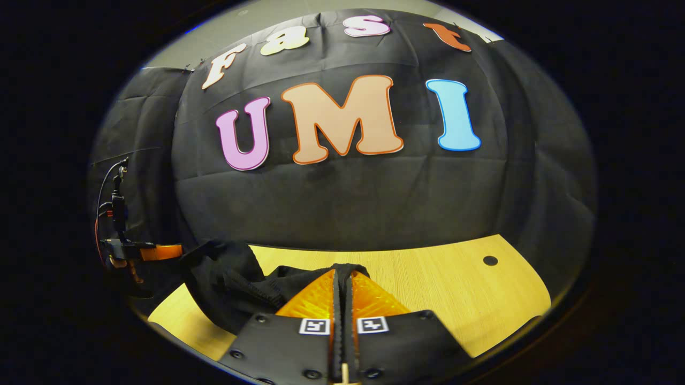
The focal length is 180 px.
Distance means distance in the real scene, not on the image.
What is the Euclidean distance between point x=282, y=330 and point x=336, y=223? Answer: The vector from point x=282, y=330 to point x=336, y=223 has a length of 55.8 cm.
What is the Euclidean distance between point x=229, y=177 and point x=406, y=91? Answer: The vector from point x=229, y=177 to point x=406, y=91 has a length of 73.5 cm.
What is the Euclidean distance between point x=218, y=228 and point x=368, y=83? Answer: The vector from point x=218, y=228 to point x=368, y=83 has a length of 93.7 cm.
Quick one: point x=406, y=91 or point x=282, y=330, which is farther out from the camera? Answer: Between point x=406, y=91 and point x=282, y=330, the one that lies farther from the camera is point x=406, y=91.
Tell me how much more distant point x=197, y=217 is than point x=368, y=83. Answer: The depth of point x=197, y=217 exceeds that of point x=368, y=83 by 32.4 cm.
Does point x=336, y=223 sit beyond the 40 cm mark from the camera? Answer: yes
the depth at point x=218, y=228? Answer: The distance from the camera to point x=218, y=228 is 72.8 cm.
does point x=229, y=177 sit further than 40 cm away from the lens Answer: yes
